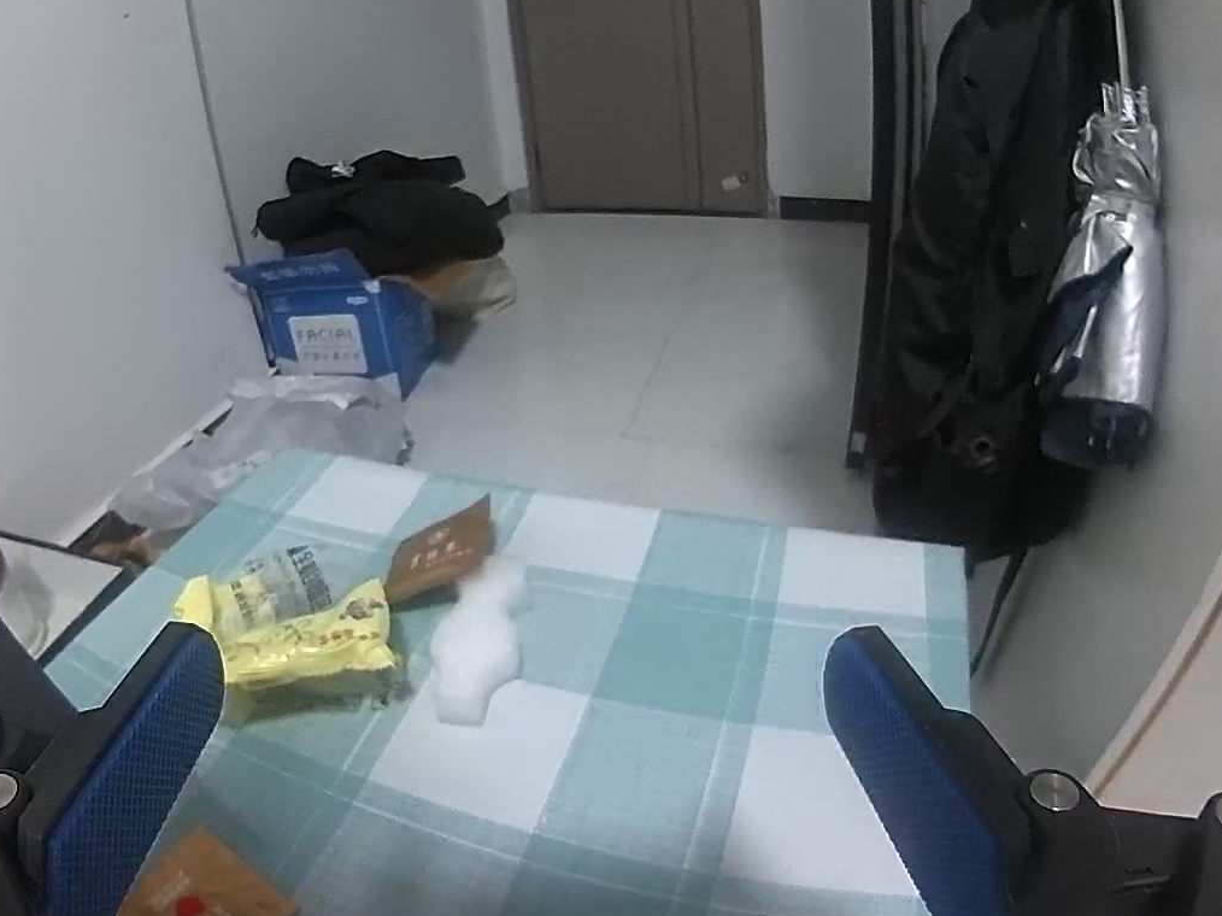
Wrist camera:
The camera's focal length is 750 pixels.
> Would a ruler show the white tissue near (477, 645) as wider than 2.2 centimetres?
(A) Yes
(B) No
A
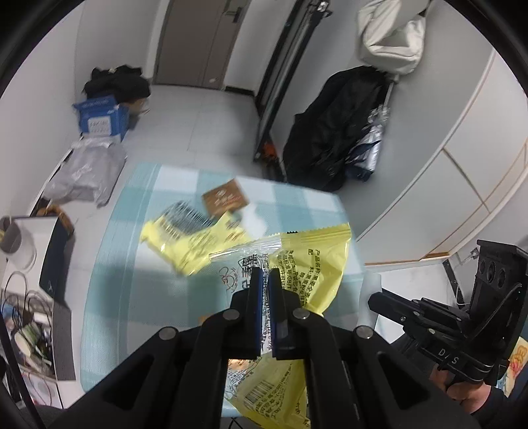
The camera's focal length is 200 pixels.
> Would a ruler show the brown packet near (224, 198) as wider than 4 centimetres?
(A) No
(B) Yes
B
